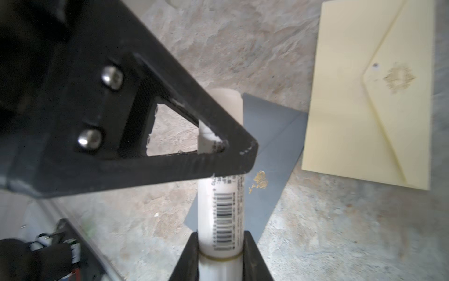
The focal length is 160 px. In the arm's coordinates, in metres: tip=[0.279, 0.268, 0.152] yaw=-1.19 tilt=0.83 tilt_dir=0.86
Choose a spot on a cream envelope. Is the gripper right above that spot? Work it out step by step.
Cream envelope: pixel (352, 109)
Spot straight below the gripper: (214, 242)
Offset right in the picture ≈ 0.119 m
Offset up in the picture ≈ 0.116 m
Picture right, in the arm's axes = (cos(yaw), sin(yaw)) = (cos(-1.19), sin(-1.19)) = (0.372, -0.928)
Picture up, in the arm's axes = (-sin(yaw), cos(yaw)) = (0.928, 0.372)
Move = offset right * picture right + offset up * picture up = 0.119 * (0.372, -0.928) + 0.116 * (0.928, 0.372) = (0.152, -0.067) m
New position = tip + move = (0.279, 0.268) + (0.152, -0.067) = (0.431, 0.201) m
Length of the move = sqrt(0.152^2 + (-0.067)^2) = 0.166 m
Lined up (within 0.02 m)? 0.166 >= 0.02, so no
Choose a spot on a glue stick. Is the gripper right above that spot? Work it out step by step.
Glue stick: pixel (220, 211)
Spot straight below the gripper: (214, 242)
Offset right in the picture ≈ 0.014 m
Offset up in the picture ≈ 0.018 m
Picture right, in the arm's axes = (cos(yaw), sin(yaw)) = (cos(-1.19), sin(-1.19)) = (0.372, -0.928)
Picture up, in the arm's axes = (-sin(yaw), cos(yaw)) = (0.928, 0.372)
Move = offset right * picture right + offset up * picture up = 0.014 * (0.372, -0.928) + 0.018 * (0.928, 0.372) = (0.022, -0.006) m
New position = tip + move = (0.279, 0.268) + (0.022, -0.006) = (0.301, 0.262) m
Length of the move = sqrt(0.022^2 + (-0.006)^2) = 0.023 m
Lined up (within 0.02 m)? 0.023 >= 0.02, so no
